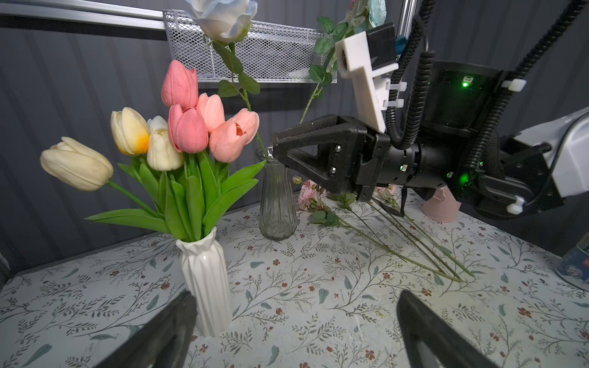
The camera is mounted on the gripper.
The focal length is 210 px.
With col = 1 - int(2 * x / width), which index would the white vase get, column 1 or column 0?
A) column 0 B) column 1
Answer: B
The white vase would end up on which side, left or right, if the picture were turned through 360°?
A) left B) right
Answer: A
